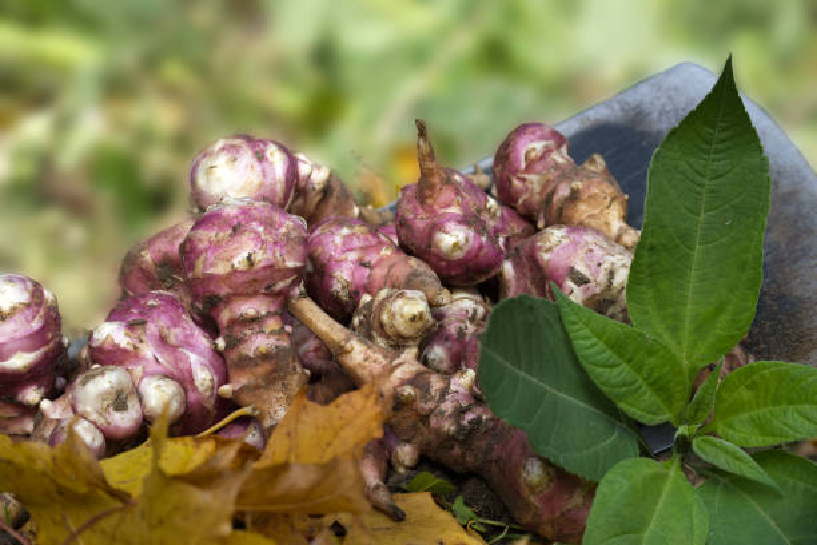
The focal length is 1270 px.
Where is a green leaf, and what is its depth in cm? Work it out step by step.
Location: (702, 233)
Opposite edges: (689, 374), (729, 62)
Size in the image = sqrt((729 - 689)**2 + (374 - 62)**2) = 315 px
Physical size ~ 9.4 cm
Distance from the camera = focal length * physical size / size in the image = 1270 * 9.4 / 315 = 37.9 cm
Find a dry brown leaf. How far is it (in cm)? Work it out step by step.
Location: (315, 458)
Opposite edges: (250, 513), (377, 397)
Size in the image = sqrt((377 - 250)**2 + (513 - 397)**2) = 172 px
Physical size ~ 4.8 cm
Distance from the camera = focal length * physical size / size in the image = 1270 * 4.8 / 172 = 35.4 cm
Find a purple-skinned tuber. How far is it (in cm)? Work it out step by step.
Location: (250, 298)
Opposite edges: (234, 199), (268, 432)
Size in the image = sqrt((268 - 234)**2 + (432 - 199)**2) = 235 px
Physical size ~ 7.8 cm
Distance from the camera = focal length * physical size / size in the image = 1270 * 7.8 / 235 = 42.2 cm
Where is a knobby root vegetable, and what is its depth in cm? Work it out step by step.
Location: (458, 430)
Opposite edges: (290, 299), (584, 526)
Size in the image = sqrt((584 - 290)**2 + (526 - 299)**2) = 371 px
Physical size ~ 11.9 cm
Distance from the camera = focal length * physical size / size in the image = 1270 * 11.9 / 371 = 40.7 cm
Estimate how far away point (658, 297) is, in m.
0.383
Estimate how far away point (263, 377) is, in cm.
41.7
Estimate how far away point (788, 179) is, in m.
0.527
